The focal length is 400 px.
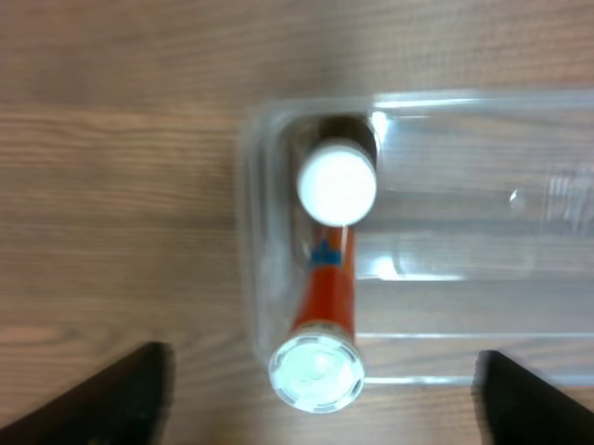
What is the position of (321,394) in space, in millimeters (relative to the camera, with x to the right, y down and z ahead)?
(9, 63, 147)

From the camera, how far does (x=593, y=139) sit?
24.2cm

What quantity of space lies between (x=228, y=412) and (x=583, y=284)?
0.933 feet

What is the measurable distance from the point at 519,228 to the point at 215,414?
0.271m

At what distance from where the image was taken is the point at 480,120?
9.68 inches

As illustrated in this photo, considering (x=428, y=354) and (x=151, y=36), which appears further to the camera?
(x=428, y=354)

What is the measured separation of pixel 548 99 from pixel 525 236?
0.295ft

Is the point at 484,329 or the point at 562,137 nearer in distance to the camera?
the point at 562,137

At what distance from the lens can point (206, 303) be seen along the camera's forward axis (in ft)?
0.982

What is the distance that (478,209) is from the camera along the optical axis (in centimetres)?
26.2

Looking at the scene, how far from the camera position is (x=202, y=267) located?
292mm

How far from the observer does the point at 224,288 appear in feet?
0.967

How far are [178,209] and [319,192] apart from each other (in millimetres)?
157

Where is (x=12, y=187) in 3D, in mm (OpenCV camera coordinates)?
(-195, -24, 288)

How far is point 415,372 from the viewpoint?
0.984ft

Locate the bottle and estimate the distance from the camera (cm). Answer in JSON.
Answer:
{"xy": [318, 364], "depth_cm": 14.3}

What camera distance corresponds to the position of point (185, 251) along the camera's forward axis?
28.9cm

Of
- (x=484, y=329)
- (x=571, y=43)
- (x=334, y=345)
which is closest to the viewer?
(x=334, y=345)
